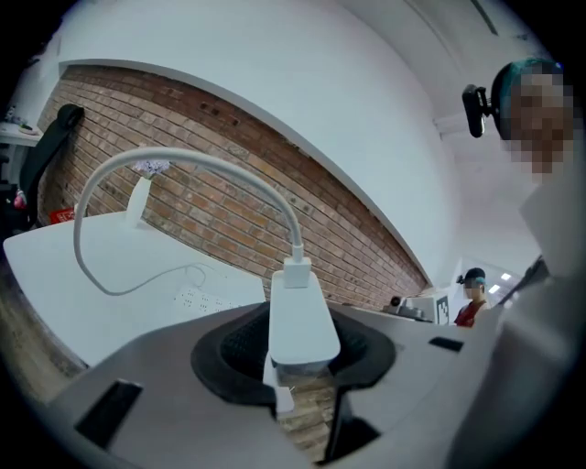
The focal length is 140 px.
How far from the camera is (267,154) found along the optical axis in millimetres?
617

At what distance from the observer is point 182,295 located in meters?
0.33

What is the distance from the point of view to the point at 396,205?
78.4 cm

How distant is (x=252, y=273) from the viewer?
726 mm

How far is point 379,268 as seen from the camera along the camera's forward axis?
3.566 ft

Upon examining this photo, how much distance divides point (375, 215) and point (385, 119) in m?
0.63

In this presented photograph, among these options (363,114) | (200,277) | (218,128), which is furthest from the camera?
(363,114)

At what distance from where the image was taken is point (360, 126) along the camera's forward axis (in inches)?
22.86

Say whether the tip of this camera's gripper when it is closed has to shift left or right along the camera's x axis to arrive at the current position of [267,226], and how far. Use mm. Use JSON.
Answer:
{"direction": "left", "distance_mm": 137}

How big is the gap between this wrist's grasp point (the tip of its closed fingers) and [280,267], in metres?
0.68

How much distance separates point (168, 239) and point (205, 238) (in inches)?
6.99

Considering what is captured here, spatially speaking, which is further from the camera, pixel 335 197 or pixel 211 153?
pixel 335 197

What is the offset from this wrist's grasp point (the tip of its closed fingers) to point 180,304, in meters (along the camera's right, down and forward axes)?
(-0.316, 0.141, 0.184)

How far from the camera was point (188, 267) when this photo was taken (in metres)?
0.45

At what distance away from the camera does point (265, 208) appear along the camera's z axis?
0.67 meters

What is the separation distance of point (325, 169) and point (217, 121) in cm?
60.3

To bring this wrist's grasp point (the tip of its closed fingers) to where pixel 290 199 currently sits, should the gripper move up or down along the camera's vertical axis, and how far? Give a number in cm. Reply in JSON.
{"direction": "up", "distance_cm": 23.4}

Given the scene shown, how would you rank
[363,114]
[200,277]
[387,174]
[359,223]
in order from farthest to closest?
[359,223] > [387,174] > [363,114] > [200,277]

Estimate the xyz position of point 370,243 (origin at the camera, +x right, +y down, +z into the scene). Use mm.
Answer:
(585, 70, 968)

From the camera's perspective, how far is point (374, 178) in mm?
676

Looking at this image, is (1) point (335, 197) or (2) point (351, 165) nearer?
(2) point (351, 165)

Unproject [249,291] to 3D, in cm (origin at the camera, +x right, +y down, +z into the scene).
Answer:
(-18.8, 24.9, 55.6)

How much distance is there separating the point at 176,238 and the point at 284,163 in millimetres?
656

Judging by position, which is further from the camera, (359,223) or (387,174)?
(359,223)

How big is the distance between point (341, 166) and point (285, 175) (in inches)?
11.08

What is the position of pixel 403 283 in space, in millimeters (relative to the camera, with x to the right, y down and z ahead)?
(1310, 590, 1340)

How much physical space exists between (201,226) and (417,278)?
242.8 centimetres
